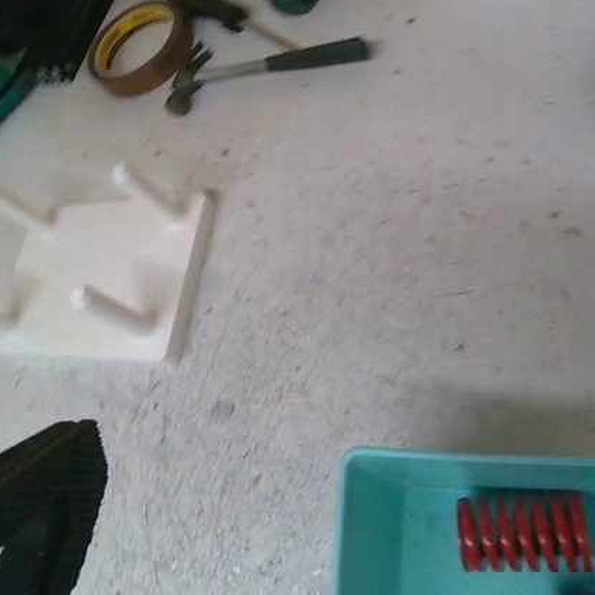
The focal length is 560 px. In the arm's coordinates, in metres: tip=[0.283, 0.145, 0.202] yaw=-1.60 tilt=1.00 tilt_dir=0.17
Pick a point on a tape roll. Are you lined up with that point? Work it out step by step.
Tape roll: pixel (161, 67)
Spot straight below the gripper: (465, 507)
Gap right in the picture ≈ -0.218 m
Gap up in the picture ≈ 0.339 m
Picture right, in the arm's axes = (cos(yaw), sin(yaw)) = (cos(-1.60), sin(-1.60)) = (-0.029, -1.000)
Picture up, in the arm's axes = (-sin(yaw), cos(yaw)) = (1.000, -0.029)
Move = gap right * picture right + gap up * picture up = -0.218 * (-0.029, -1.000) + 0.339 * (1.000, -0.029) = (0.345, 0.208) m
Goal = tip + move = (0.283, 0.145) + (0.345, 0.208) = (0.628, 0.353) m
Distance to move = sqrt(0.345^2 + 0.208^2) = 0.403 m
Lined up (within 0.02 m)? 0.403 >= 0.02, so no
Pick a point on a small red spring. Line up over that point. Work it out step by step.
Small red spring: pixel (535, 531)
Spot straight below the gripper: (465, 507)
Gap right in the picture ≈ 0.026 m
Gap up in the picture ≈ -0.009 m
Picture right, in the arm's axes = (cos(yaw), sin(yaw)) = (cos(-1.60), sin(-1.60)) = (-0.029, -1.000)
Picture up, in the arm's axes = (-sin(yaw), cos(yaw)) = (1.000, -0.029)
Move = gap right * picture right + gap up * picture up = 0.026 * (-0.029, -1.000) + (-0.009) * (1.000, -0.029) = (-0.010, -0.026) m
Goal = tip + move = (0.283, 0.145) + (-0.010, -0.026) = (0.273, 0.119) m
Distance to move = sqrt((-0.010)^2 + (-0.026)^2) = 0.028 m
Lined up before the move (within 0.02 m)? 0.028 >= 0.02, so no
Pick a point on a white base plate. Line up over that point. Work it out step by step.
White base plate: pixel (120, 248)
Spot straight below the gripper: (465, 507)
Gap right in the picture ≈ -0.231 m
Gap up in the picture ≈ 0.175 m
Picture right, in the arm's axes = (cos(yaw), sin(yaw)) = (cos(-1.60), sin(-1.60)) = (-0.029, -1.000)
Picture up, in the arm's axes = (-sin(yaw), cos(yaw)) = (1.000, -0.029)
Move = gap right * picture right + gap up * picture up = -0.231 * (-0.029, -1.000) + 0.175 * (1.000, -0.029) = (0.182, 0.226) m
Goal = tip + move = (0.283, 0.145) + (0.182, 0.226) = (0.465, 0.371) m
Distance to move = sqrt(0.182^2 + 0.226^2) = 0.290 m
Lined up before the move (within 0.02 m)? 0.290 >= 0.02, so no
